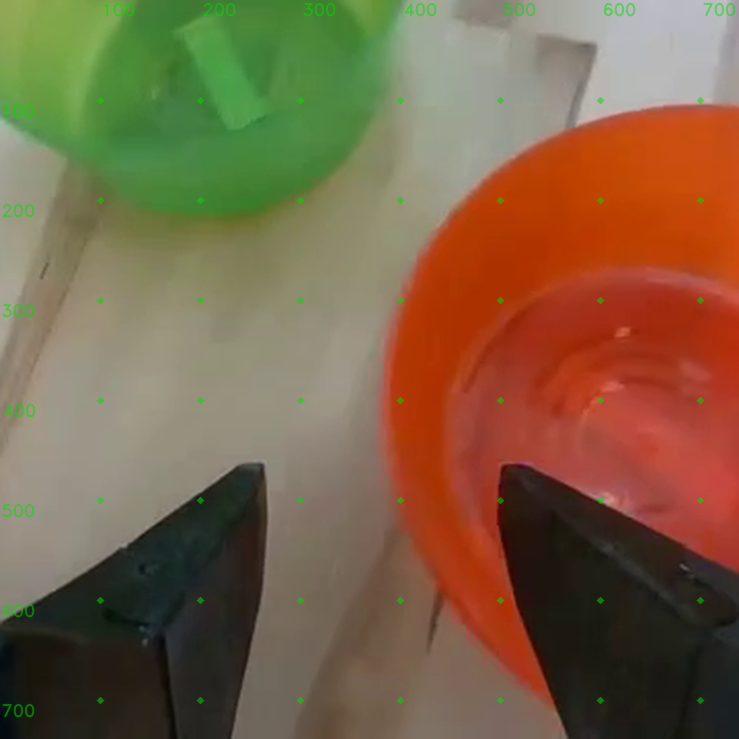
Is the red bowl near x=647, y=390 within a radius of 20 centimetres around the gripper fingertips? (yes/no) Yes
